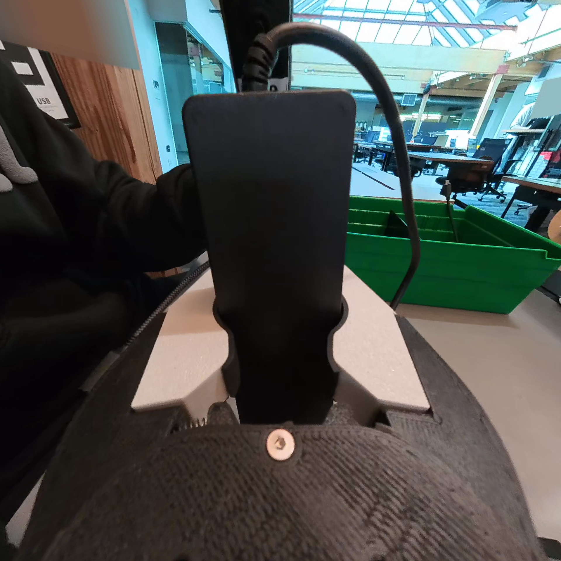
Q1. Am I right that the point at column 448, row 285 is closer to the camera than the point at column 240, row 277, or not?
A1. no

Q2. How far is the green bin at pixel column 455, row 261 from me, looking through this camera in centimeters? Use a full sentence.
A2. The green bin at pixel column 455, row 261 sits 28.9 cm from the camera.

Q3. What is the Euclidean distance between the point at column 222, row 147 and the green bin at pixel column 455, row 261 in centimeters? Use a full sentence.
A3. The estimated distance from the green bin at pixel column 455, row 261 to the point at column 222, row 147 is 32.2 cm.

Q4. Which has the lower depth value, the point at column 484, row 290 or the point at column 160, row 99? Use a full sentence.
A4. Of the point at column 484, row 290 and the point at column 160, row 99, the camera is closer to the point at column 484, row 290.

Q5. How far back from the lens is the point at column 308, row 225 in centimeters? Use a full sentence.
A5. The camera is separated from the point at column 308, row 225 by 7.4 cm.

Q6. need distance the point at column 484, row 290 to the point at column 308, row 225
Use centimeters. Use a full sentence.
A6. A string stretched from the point at column 484, row 290 to the point at column 308, row 225 would measure 35.5 cm.

